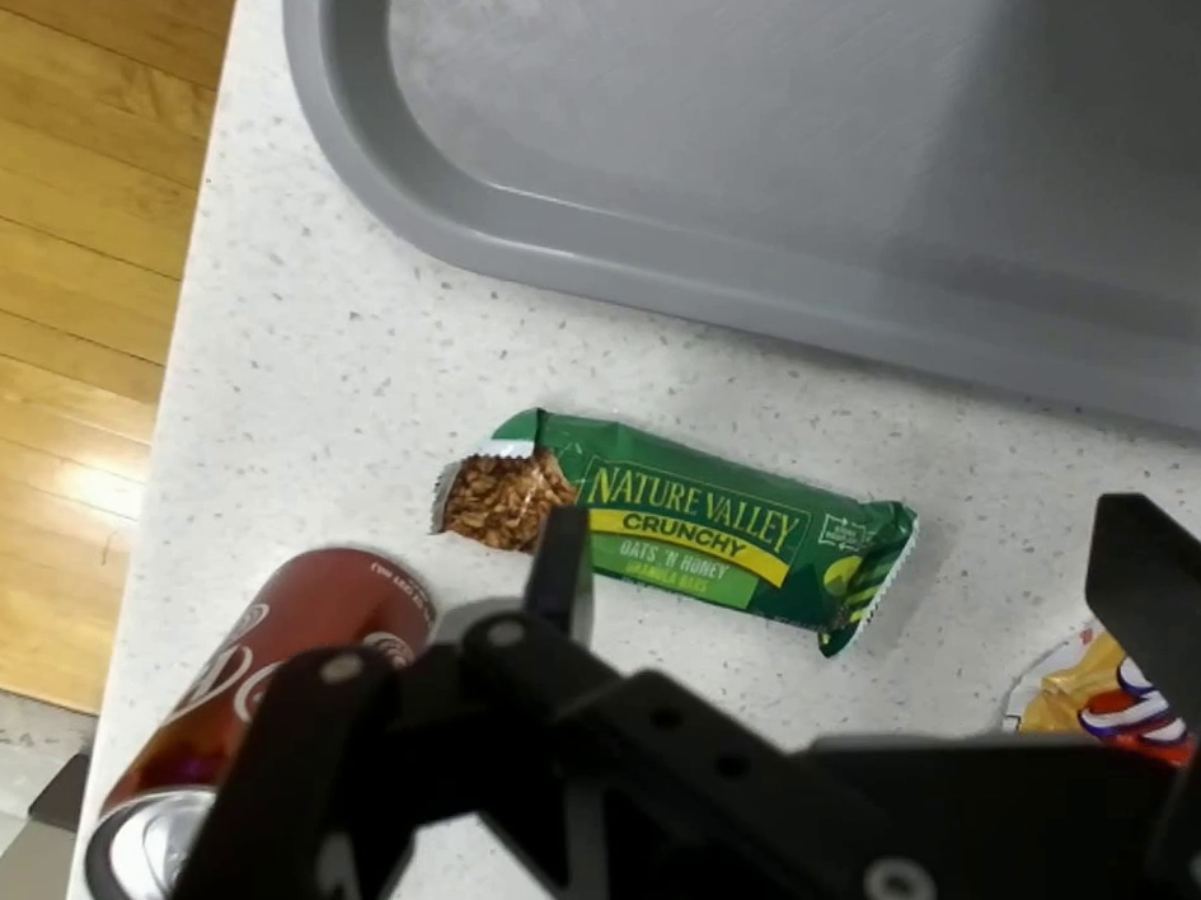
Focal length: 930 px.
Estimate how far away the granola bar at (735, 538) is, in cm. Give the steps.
Physical span ≈ 12.9 cm
Edge pixels: (471, 455), (887, 586)
Apparent span = √((887 − 471)² + (586 − 455)²) = 436 px
Depth = focal length × physical span / apparent span = 930 × 12.9 / 436 = 27.5 cm
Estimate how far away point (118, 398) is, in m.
1.194
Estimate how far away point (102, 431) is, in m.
1.211
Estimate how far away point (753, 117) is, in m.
0.241
